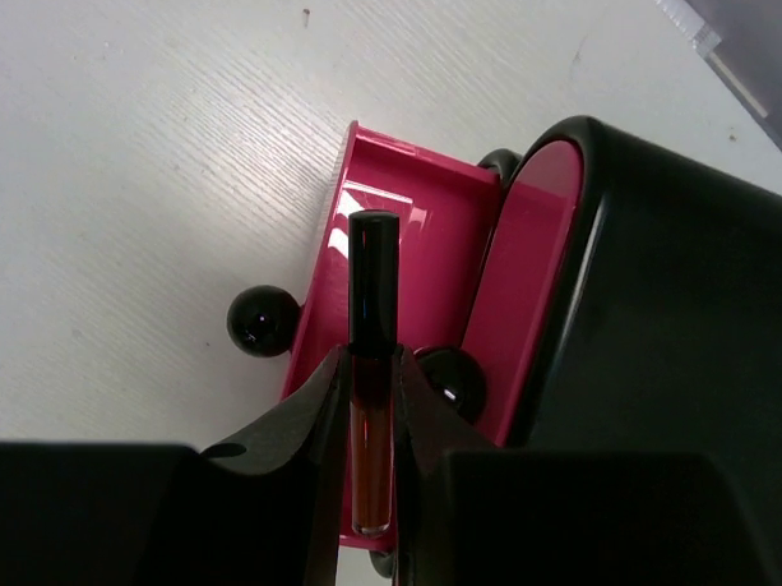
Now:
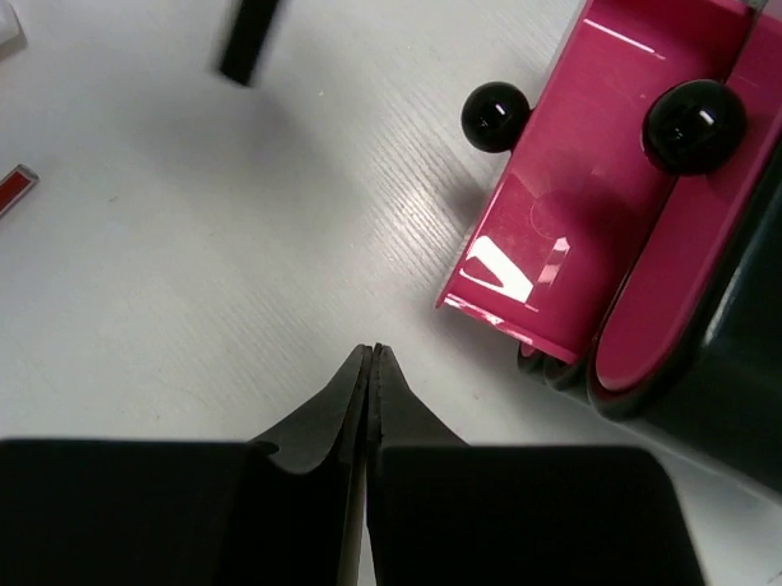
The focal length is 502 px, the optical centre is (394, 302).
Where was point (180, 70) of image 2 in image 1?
out of view
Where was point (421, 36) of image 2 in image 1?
[185, 151]
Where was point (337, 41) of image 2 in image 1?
[83, 170]
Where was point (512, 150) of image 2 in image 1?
[290, 351]
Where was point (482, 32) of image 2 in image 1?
[255, 138]
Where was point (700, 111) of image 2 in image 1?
[444, 394]
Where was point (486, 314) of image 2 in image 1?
hidden
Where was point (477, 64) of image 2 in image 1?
[256, 176]
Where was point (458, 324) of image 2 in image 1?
hidden
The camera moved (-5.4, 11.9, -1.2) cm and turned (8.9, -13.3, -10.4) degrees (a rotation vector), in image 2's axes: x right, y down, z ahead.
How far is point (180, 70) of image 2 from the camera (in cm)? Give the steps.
In image 1: out of view, so can't triangulate
Depth by eye: about 32.6 cm
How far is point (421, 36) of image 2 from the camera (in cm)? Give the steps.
In image 1: (185, 151)
Lens distortion: small
Corrected for the turn = (185, 151) rotated by (-8.9, 13.3, 10.4) degrees = (337, 217)
Parallax in y = 217 - 36 = 181 px
Pixels from centre = 217 - 302 = -85 px
Depth = (focal length * move down - pixels from centre * move ahead) / parallax = (502 * 11.9 - (-85) * (-1.2)) / 181 = (5973.8 - 102) / 181 = 5871.8 / 181 = 32.4 cm
